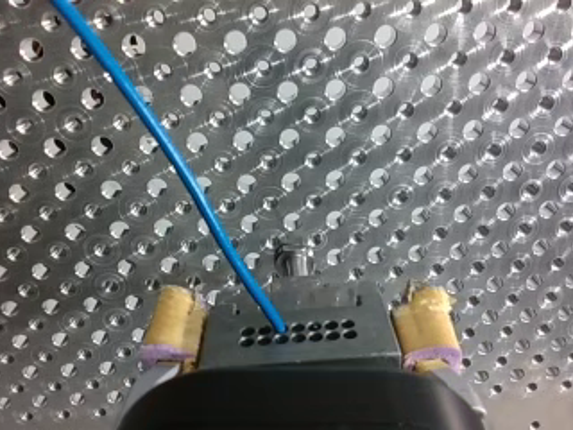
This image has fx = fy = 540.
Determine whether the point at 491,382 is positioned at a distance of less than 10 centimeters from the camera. no
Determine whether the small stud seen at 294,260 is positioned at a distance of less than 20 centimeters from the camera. no
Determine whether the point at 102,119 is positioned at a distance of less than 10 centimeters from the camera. no
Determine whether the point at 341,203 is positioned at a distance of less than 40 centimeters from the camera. yes
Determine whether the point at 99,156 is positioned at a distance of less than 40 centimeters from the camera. yes
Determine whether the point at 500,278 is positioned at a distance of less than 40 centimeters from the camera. yes
